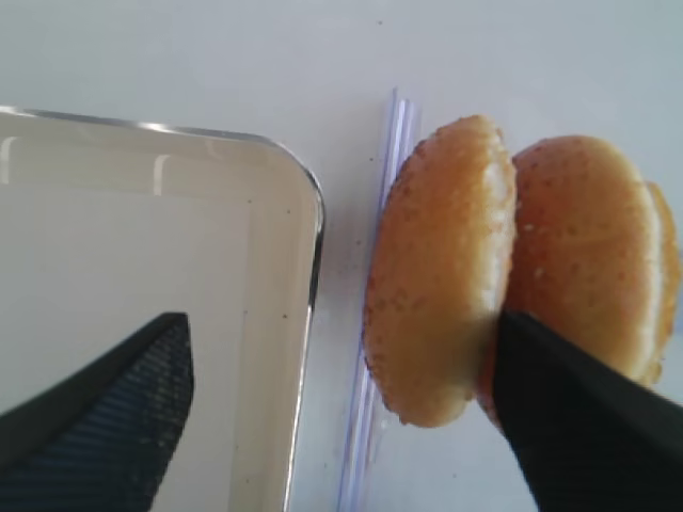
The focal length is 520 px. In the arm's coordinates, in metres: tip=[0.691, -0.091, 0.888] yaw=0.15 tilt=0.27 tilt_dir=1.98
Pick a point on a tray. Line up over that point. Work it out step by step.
Tray: at (305, 319)
Where the gripper would land: (357, 274)
Gap right in the picture ≈ -0.021 m
Gap up in the picture ≈ -0.019 m
Picture right, in the arm's axes = (cos(yaw), sin(yaw)) = (cos(0.15), sin(0.15)) = (0.989, 0.149)
Picture up, in the arm's axes = (-sin(yaw), cos(yaw)) = (-0.149, 0.989)
Move = gap right · picture right + gap up · picture up = -0.021 · (0.989, 0.149) + (-0.019) · (-0.149, 0.989) = (-0.018, -0.022) m
Goal = tip + move = (0.691, -0.091) + (-0.018, -0.022) = (0.673, -0.113) m
Length of the move = √((-0.018)² + (-0.022)²) = 0.028 m
Lined up before moving (within 0.02 m)? 0.028 ≥ 0.02, so no
